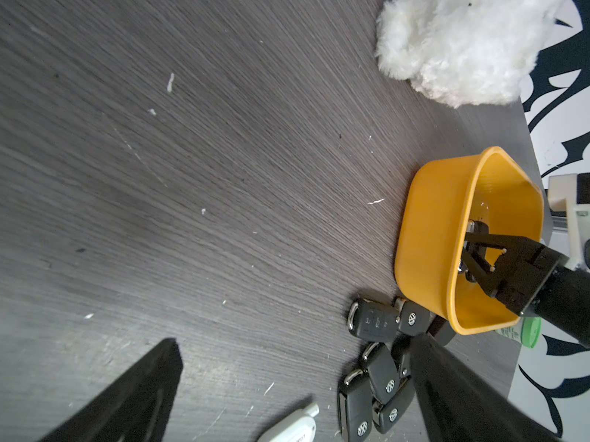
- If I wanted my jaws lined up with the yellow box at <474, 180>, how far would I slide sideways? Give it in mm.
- 148 mm right
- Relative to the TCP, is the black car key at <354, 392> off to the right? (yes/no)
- yes
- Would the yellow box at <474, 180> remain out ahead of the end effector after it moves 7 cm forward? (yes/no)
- yes
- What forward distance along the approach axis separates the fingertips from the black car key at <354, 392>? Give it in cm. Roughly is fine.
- 7 cm
